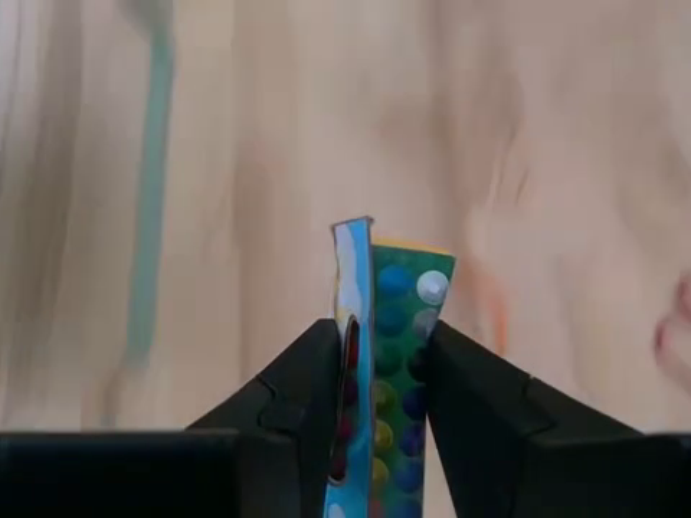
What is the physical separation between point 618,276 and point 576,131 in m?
0.097

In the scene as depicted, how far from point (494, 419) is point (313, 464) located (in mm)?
29

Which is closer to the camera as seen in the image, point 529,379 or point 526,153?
point 529,379

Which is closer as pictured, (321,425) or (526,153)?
(321,425)

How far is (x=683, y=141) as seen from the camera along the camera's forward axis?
0.294m

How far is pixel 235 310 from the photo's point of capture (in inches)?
10.80

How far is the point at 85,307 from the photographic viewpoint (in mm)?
279

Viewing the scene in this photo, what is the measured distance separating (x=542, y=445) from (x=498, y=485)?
0.050 feet

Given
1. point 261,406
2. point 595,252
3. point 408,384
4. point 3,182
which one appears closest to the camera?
point 261,406

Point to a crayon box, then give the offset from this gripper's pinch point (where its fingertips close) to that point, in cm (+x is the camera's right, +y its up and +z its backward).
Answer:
(393,301), offset (0.1, 1.2, 1.7)

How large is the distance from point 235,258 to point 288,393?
0.223 metres

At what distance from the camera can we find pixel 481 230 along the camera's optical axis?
0.282 m

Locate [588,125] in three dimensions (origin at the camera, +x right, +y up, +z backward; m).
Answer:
(0.155, 0.085, -0.300)

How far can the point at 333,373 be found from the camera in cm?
9.1

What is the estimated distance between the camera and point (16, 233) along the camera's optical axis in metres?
0.295

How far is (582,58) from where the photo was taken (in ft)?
1.035

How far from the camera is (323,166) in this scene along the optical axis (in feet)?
0.984

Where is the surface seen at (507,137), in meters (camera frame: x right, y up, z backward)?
(0.103, 0.078, -0.300)
